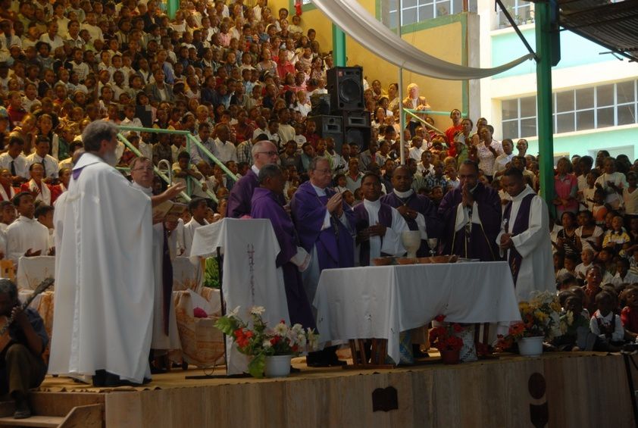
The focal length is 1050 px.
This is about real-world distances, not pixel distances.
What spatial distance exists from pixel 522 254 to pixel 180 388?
4131mm

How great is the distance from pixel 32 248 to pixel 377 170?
281 inches

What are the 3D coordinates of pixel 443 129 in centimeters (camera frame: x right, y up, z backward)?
(259, 176, -2170)

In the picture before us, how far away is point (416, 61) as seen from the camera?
1154 centimetres

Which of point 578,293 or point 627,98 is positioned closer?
point 578,293

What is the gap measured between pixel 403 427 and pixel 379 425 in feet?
0.66

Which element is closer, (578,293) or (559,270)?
(578,293)

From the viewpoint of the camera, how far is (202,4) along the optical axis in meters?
19.0

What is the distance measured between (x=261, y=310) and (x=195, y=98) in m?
10.0

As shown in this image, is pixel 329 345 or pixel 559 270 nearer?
pixel 329 345

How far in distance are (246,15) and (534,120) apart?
348 inches

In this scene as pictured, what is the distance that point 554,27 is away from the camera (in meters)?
13.7

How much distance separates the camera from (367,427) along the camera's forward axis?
6.96 meters

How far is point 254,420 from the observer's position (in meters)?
6.35

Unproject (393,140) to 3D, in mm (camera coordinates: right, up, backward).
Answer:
(1308, 1288, -18312)

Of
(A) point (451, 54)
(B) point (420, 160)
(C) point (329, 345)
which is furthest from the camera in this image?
(A) point (451, 54)

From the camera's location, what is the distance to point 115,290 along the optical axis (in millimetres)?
6273

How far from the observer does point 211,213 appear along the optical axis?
39.1 feet

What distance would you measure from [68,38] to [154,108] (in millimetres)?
1986

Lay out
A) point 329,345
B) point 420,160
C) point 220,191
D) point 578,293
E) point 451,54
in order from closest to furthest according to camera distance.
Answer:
point 329,345 < point 578,293 < point 220,191 < point 420,160 < point 451,54

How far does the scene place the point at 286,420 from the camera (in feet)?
21.4

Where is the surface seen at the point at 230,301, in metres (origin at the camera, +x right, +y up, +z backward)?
(-0.60, -0.60, -7.11)

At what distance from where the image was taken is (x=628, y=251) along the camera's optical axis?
13141 millimetres
